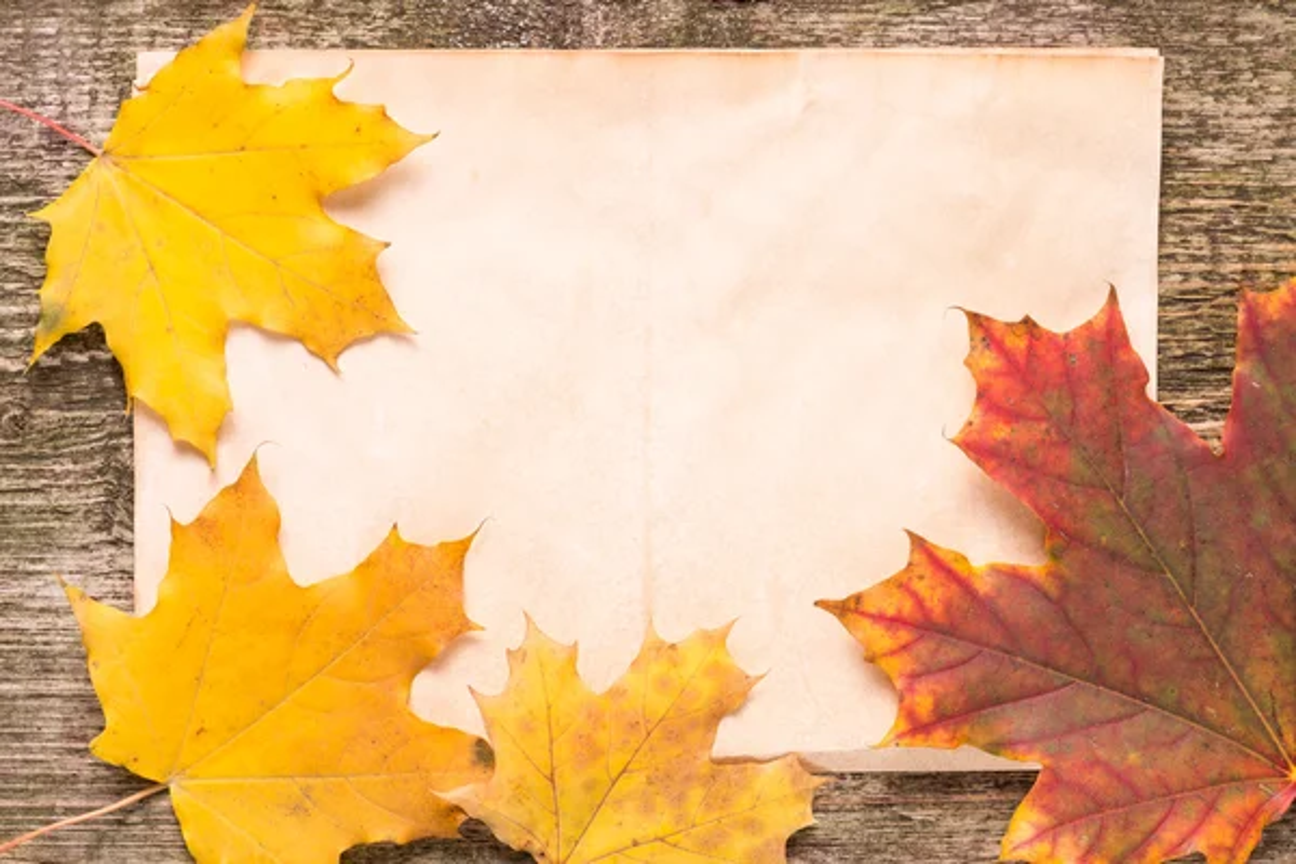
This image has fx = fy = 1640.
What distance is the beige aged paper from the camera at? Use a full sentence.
Relative to the camera, the beige aged paper sits at a depth of 47 centimeters.
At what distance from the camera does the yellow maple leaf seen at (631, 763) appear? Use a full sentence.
The distance between the lens and the yellow maple leaf seen at (631, 763) is 46 centimeters.
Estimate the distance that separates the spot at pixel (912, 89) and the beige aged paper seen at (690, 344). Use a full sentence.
The estimated distance from the beige aged paper seen at (690, 344) to the spot at pixel (912, 89) is 10 centimeters.
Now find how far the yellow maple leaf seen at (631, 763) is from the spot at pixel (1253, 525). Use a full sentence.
The distance of the spot at pixel (1253, 525) from the yellow maple leaf seen at (631, 763) is about 18 centimeters.
